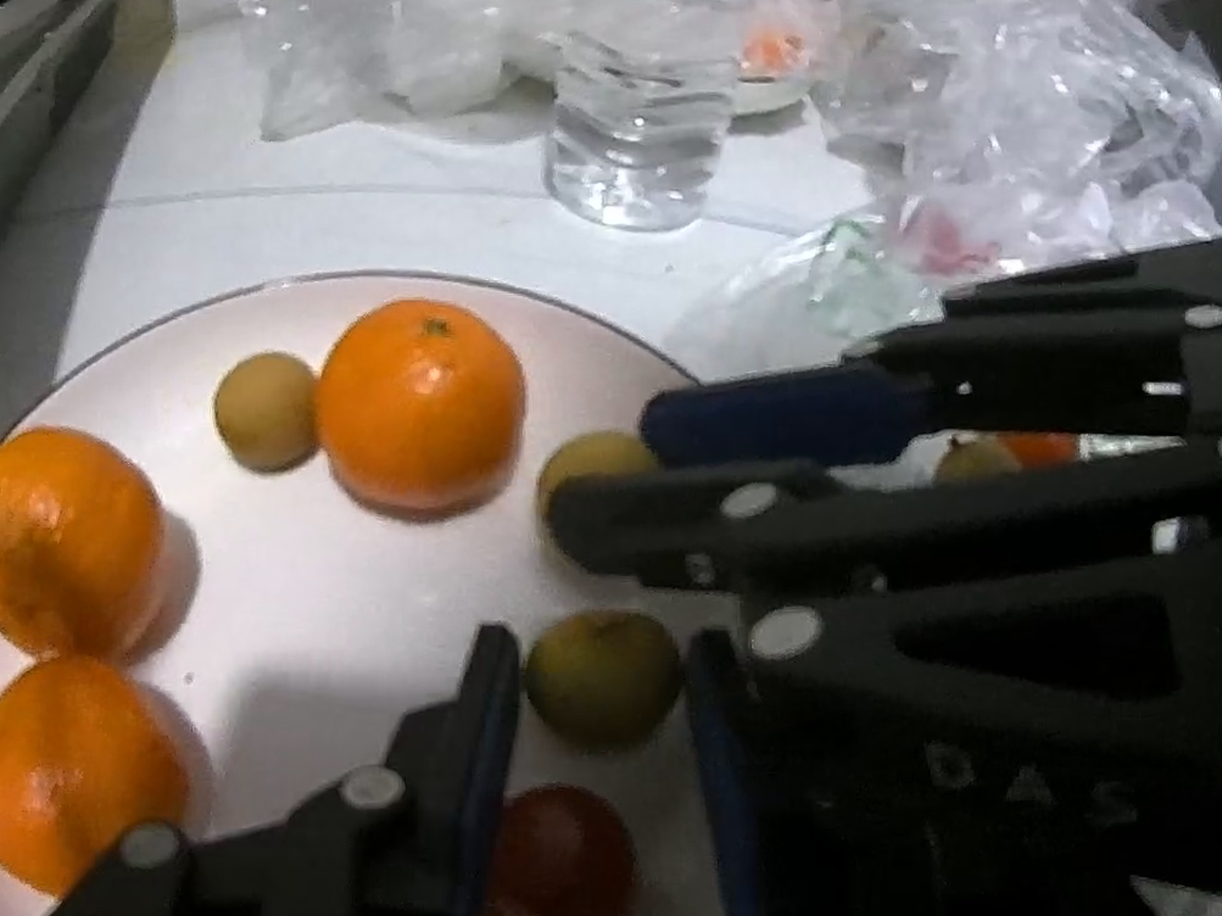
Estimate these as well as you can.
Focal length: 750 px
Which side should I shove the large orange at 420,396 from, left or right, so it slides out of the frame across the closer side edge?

right

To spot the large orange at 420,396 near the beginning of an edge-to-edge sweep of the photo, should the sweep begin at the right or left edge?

left

